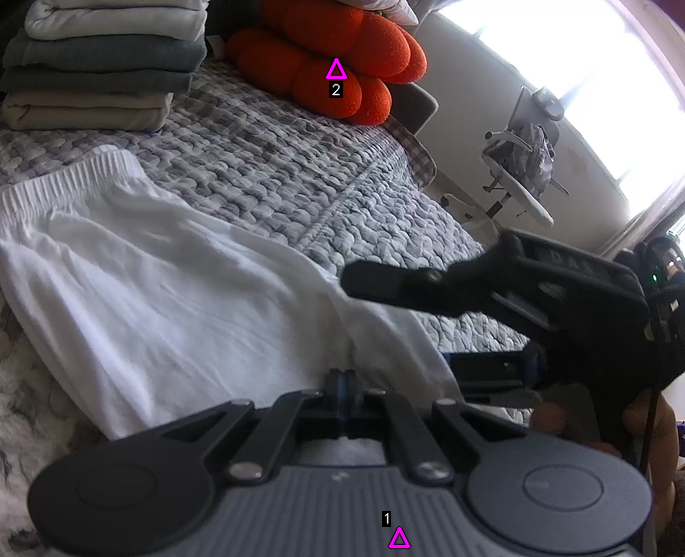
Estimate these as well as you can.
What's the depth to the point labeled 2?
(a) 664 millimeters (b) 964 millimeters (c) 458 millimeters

c

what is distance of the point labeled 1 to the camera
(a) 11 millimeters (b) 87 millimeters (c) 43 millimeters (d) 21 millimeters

c

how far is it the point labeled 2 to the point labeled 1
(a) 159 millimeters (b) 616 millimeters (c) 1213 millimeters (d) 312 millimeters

b

